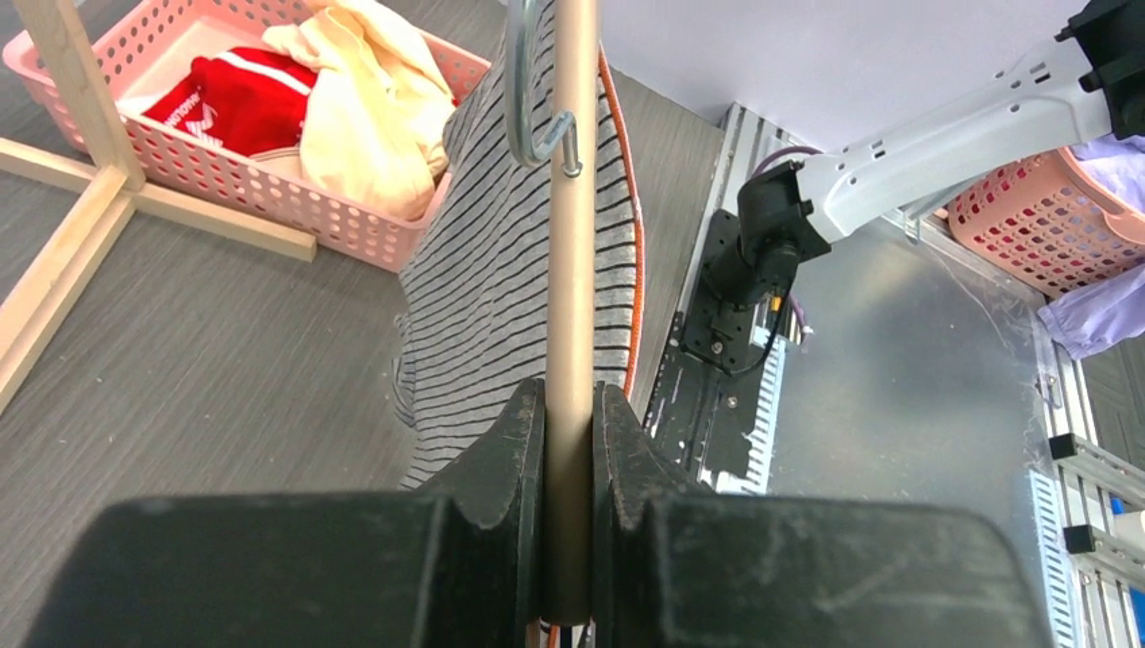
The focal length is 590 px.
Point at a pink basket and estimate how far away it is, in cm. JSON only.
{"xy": [1043, 222], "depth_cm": 75.0}
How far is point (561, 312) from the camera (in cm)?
12.1
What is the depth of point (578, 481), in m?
0.12
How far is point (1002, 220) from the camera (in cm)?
77.3
